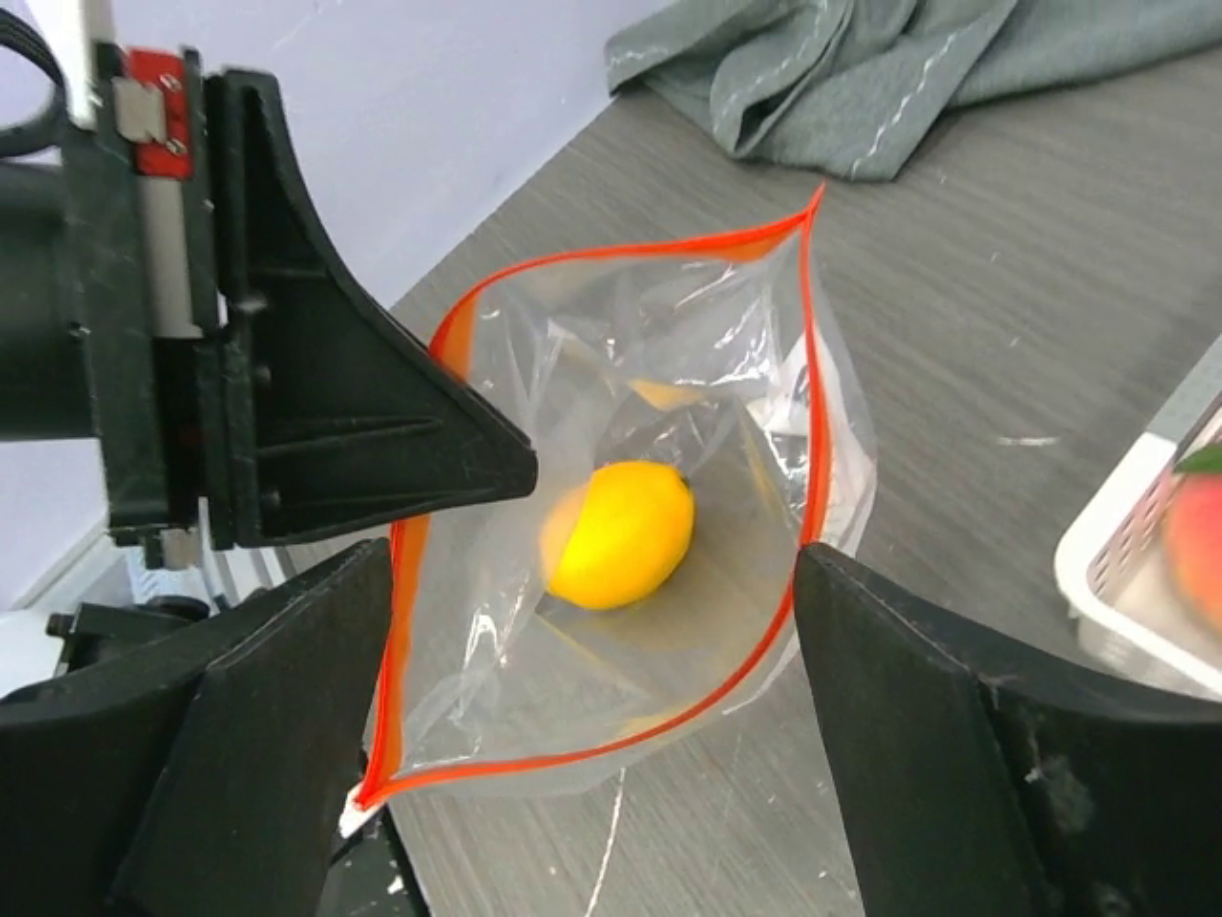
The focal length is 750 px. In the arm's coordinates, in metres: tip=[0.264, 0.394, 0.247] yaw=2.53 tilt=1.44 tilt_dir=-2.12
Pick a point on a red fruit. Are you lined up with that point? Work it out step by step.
Red fruit: pixel (1194, 514)
Spot straight below the gripper: (818, 759)
Offset right in the picture ≈ 0.151 m
Offset up in the picture ≈ 0.058 m
Picture right, in the arm's axes = (cos(yaw), sin(yaw)) = (cos(2.53), sin(2.53)) = (-0.819, 0.574)
Picture up, in the arm's axes = (-sin(yaw), cos(yaw)) = (-0.574, -0.819)
Move = offset right * picture right + offset up * picture up = 0.151 * (-0.819, 0.574) + 0.058 * (-0.574, -0.819) = (-0.157, 0.039) m
Goal = tip + move = (0.264, 0.394) + (-0.157, 0.039) = (0.107, 0.433) m
Length of the move = sqrt((-0.157)^2 + 0.039^2) = 0.162 m
Lined up (within 0.02 m)? 0.162 >= 0.02, so no
